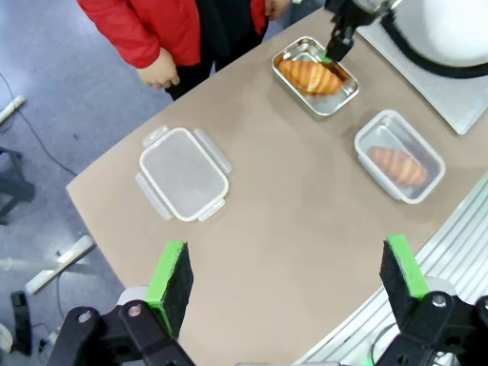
Operator: Should the container seen at (387, 131) be moved right or left so that it lands in the horizontal middle of the photo?
a. left
b. right
Robot: a
Operator: The bread seen at (311, 78) is the target. Which way does the container seen at (387, 131) have to move in the image to reach it, right or left?
a. left
b. right
Robot: a
